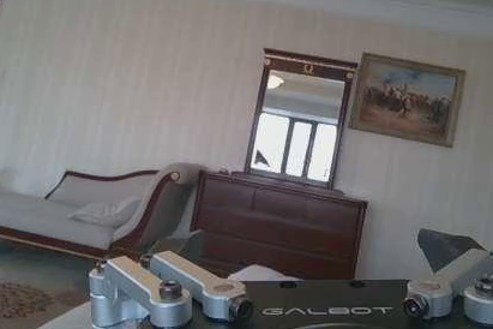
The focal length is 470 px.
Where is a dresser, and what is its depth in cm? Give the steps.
Pixel: (280, 227)
Edge pixels: (192, 215), (358, 244)
Apparent span = √((358 − 192)² + (244 − 215)²) = 169 px
Actual span ≈ 114.0 cm
Depth = focal length × actual span / apparent span = 470 × 114.0 / 169 = 317.0 cm
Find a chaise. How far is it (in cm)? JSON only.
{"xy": [46, 209], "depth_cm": 325.9}
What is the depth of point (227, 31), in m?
3.809
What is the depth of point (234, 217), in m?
3.208
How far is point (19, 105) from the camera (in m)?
3.861
